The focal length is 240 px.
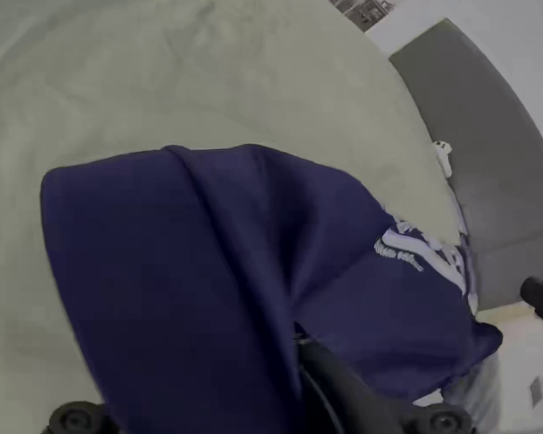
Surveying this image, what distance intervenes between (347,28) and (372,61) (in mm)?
138

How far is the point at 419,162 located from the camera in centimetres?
41.5

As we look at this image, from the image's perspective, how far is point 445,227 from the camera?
422 millimetres

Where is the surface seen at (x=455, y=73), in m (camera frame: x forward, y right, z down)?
(0.681, 0.734, -0.579)

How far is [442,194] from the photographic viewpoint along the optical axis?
1.566 ft

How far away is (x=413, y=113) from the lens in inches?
23.28

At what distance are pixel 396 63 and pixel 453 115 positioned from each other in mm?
469

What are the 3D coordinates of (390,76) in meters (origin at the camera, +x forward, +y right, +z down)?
(0.589, 0.350, -0.414)

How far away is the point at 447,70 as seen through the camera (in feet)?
2.334

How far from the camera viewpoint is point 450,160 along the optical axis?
682mm

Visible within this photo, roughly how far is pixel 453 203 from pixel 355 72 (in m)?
0.452

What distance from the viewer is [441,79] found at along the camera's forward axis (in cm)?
73.3

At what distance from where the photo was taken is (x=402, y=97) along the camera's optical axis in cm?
57.5

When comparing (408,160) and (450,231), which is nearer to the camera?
(408,160)

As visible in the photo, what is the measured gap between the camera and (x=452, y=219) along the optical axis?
1.597ft

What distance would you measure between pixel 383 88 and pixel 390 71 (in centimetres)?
32.1

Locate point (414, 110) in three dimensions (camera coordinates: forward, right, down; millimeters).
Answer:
(624, 441, -328)

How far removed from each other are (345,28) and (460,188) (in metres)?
0.597

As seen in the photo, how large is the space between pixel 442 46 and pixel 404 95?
0.526 meters
